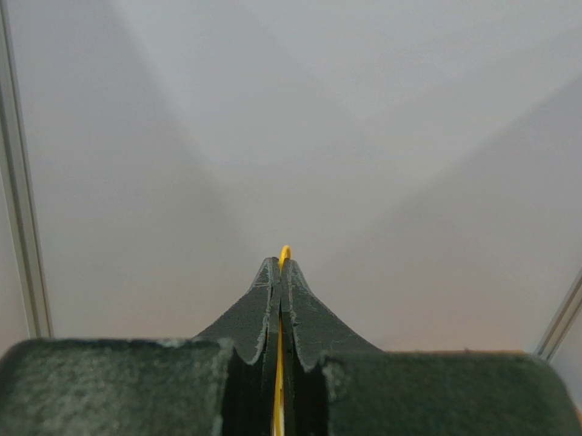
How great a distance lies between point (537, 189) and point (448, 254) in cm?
22.2

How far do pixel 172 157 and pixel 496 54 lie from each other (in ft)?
1.893

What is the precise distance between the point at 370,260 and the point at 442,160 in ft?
0.801

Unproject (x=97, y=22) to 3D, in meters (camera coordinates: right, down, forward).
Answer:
(-0.272, -0.274, 0.544)

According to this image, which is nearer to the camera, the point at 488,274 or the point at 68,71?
the point at 68,71

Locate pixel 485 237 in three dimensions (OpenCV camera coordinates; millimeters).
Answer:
(419, 41, 851)

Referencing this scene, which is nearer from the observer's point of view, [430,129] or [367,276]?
[430,129]

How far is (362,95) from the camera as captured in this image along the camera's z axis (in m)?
0.665

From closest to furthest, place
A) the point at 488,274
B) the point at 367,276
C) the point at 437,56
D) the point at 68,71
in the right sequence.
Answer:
the point at 68,71
the point at 437,56
the point at 367,276
the point at 488,274

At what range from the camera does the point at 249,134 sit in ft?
2.167

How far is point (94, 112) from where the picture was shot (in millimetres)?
598

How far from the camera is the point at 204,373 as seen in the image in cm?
3.2

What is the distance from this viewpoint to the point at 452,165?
75.8cm

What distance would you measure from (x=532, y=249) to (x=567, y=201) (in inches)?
4.85

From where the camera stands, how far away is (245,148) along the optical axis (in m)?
0.669

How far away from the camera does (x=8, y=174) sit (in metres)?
0.592

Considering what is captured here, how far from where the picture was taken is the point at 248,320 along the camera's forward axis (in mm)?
88
